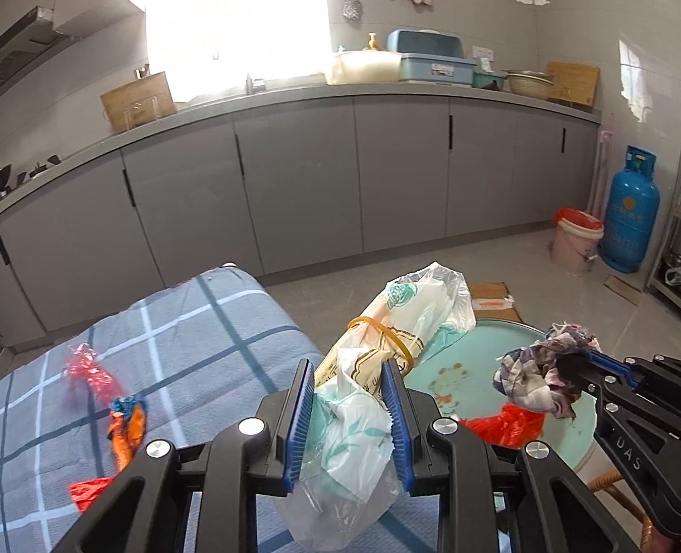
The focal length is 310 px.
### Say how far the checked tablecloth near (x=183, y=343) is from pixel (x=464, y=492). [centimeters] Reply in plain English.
About 36.9 cm.

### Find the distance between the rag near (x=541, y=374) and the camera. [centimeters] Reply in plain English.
The rag near (x=541, y=374) sits about 16.4 cm away.

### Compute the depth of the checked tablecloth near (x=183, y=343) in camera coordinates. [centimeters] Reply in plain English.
It's roughly 34.3 cm from the lens.

